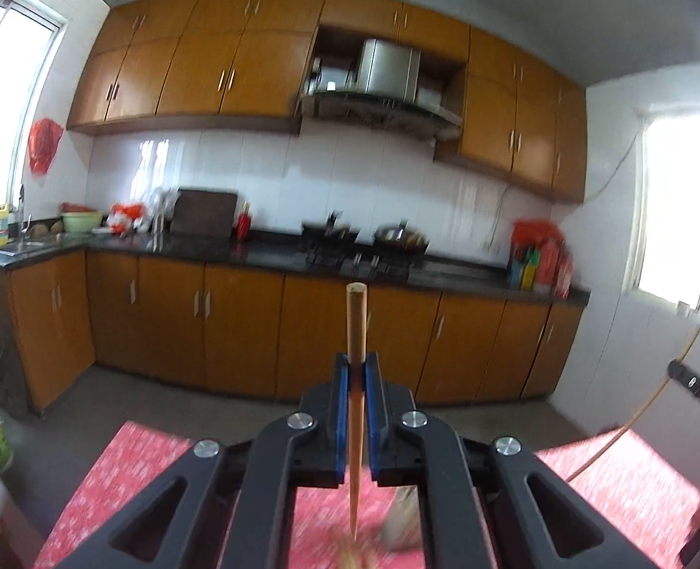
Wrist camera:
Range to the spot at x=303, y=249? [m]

Around 1.71m.

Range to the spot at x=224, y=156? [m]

Around 1.70m.

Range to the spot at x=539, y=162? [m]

Around 1.57m.

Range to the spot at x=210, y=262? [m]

Around 1.28m.

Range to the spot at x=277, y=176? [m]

Around 1.77m.

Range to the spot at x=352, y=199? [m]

Around 1.86m.

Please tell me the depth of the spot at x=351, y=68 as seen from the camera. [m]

Around 1.63m.

